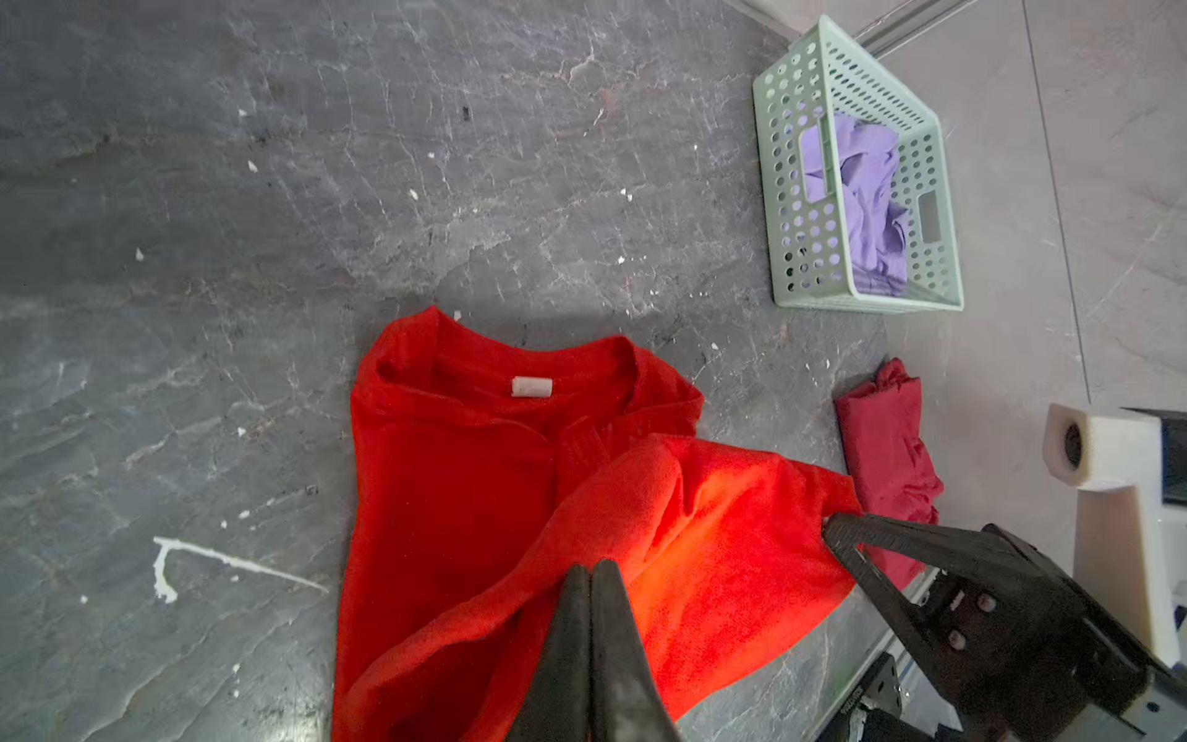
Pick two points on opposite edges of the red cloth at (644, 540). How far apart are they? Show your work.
Actual span ≈ 23.2 cm
Endpoints: (356, 523), (827, 551)
Span in pixels = √((827 - 356)² + (551 - 523)²) = 472 px
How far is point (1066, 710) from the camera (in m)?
0.146
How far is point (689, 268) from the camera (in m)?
0.370
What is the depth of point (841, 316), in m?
0.527
